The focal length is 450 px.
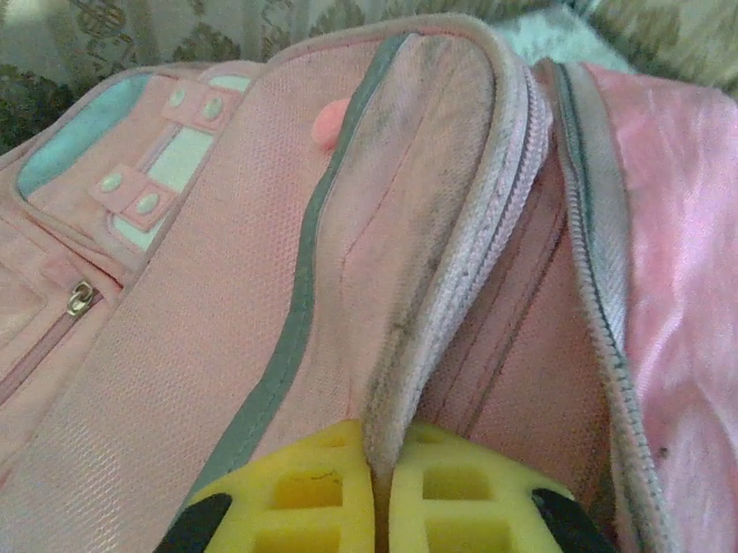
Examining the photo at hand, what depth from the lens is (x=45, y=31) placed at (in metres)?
0.297

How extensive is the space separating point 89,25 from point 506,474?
0.384 metres

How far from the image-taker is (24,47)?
297 millimetres

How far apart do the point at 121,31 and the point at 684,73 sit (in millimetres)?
680

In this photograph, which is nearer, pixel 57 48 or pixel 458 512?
pixel 458 512

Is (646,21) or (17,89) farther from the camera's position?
(646,21)

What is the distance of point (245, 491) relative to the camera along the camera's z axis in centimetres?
6.5

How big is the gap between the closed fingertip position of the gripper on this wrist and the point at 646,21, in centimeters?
75.8

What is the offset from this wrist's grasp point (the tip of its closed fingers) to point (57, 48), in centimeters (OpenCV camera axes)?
(-22.1, -19.3, 21.5)

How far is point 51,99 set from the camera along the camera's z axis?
1.083ft

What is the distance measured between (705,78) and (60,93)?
737 mm

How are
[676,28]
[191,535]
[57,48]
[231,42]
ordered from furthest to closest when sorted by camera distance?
[676,28] > [231,42] > [57,48] > [191,535]

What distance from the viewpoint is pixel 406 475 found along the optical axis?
0.225 ft

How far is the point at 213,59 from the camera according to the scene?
38.9cm

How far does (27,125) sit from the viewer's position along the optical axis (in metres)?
0.333

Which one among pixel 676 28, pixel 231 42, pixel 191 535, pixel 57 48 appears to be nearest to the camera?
pixel 191 535

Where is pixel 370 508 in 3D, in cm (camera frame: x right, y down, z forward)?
(0.0, 3.2, 6.2)

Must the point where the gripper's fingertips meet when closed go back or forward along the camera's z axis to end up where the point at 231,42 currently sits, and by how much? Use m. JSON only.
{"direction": "forward", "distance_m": 0.293}

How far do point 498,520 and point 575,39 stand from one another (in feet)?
2.251

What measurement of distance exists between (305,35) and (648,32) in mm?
503

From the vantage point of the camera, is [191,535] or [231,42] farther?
[231,42]

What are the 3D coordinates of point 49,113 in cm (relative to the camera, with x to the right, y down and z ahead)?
(-24.4, -12.4, 33.5)

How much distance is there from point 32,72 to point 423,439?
0.380 meters

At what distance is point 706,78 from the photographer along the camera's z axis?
592mm

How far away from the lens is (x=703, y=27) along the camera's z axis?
0.574 metres

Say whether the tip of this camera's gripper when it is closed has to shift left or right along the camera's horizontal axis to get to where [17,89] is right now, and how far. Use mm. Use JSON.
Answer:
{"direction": "left", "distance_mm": 252}

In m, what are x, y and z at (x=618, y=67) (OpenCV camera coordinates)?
(0.326, -0.278, 0.589)
